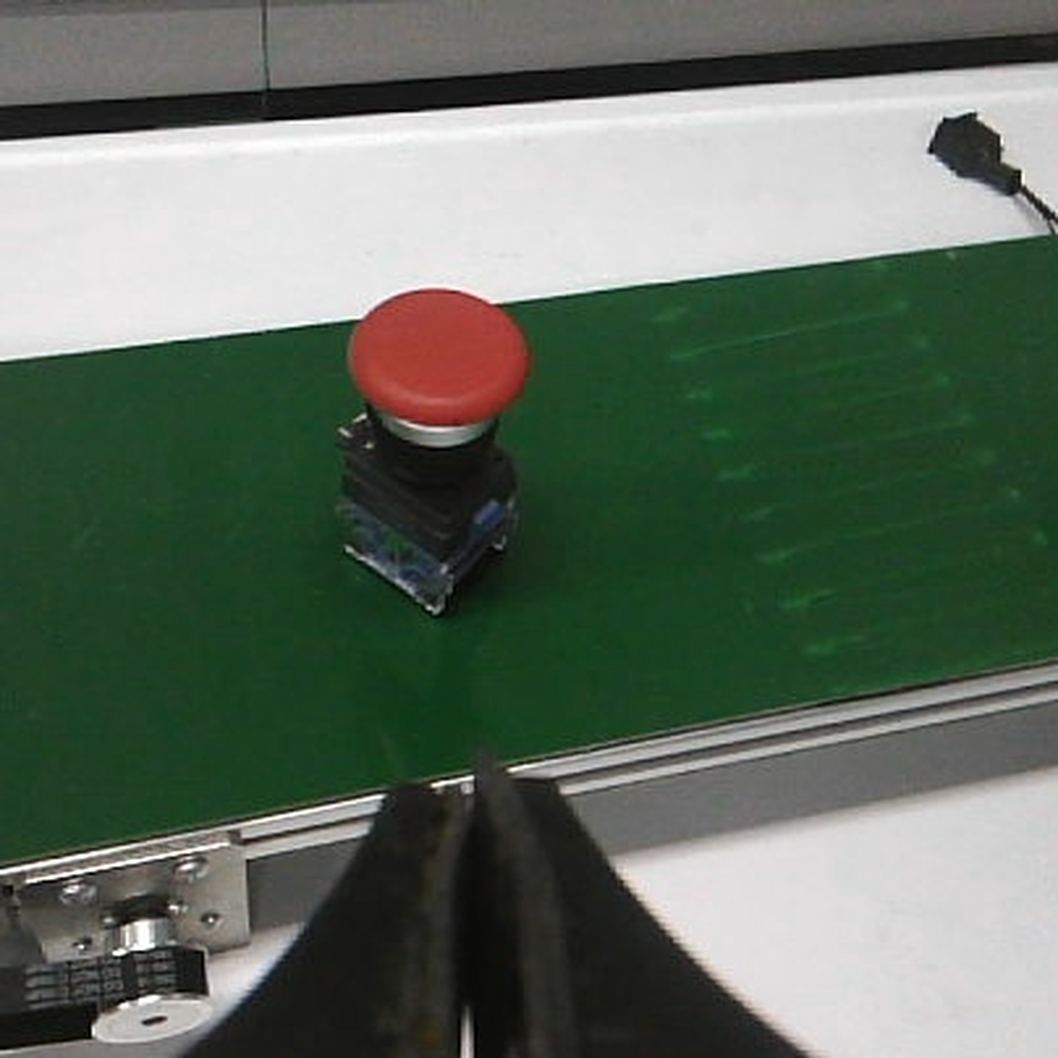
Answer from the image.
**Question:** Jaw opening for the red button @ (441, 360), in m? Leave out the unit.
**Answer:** 0.037

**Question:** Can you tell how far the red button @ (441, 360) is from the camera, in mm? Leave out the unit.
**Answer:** 266

